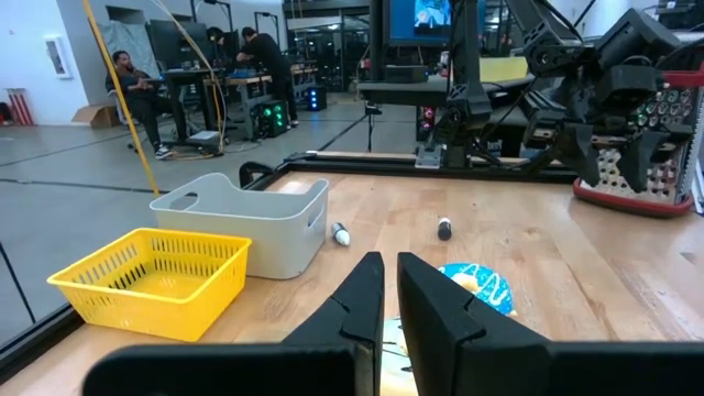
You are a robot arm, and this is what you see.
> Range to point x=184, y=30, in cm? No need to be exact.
347 centimeters.
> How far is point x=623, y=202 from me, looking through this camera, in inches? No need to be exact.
About 22 inches from the camera.
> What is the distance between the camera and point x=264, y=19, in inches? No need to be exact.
172 inches, roughly.
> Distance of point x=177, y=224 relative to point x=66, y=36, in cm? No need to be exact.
607 centimeters
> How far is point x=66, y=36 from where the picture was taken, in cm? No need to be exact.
Close to 470 centimeters.
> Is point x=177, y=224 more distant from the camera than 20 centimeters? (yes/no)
Yes
